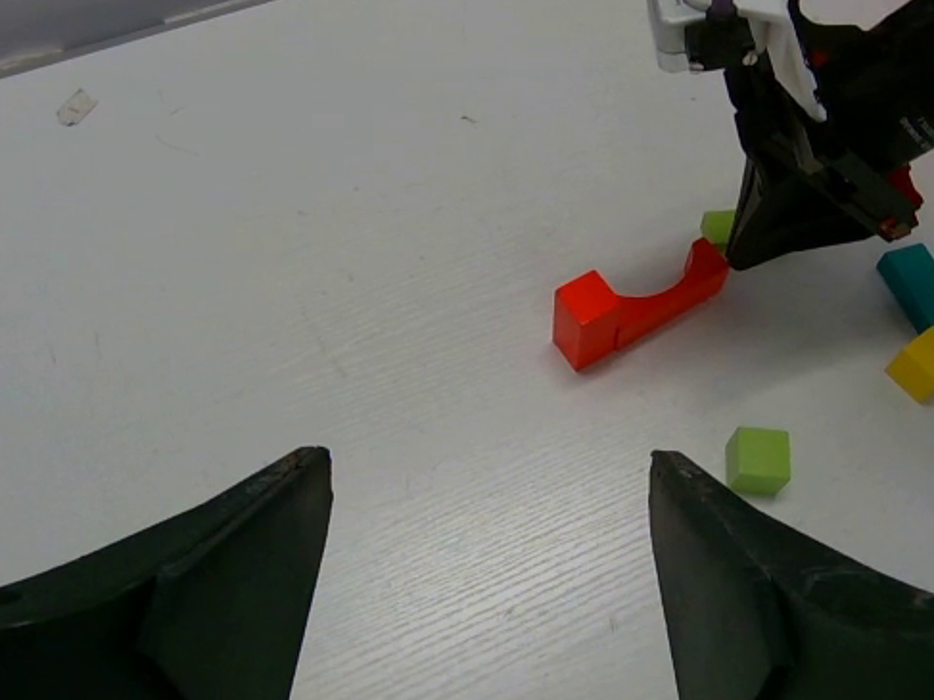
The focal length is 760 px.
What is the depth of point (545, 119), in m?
0.49
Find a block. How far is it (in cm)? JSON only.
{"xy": [760, 451], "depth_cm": 36.4}
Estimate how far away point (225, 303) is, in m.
0.43
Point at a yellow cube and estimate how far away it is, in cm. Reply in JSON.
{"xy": [925, 365], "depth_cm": 38.9}
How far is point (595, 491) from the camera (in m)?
0.38
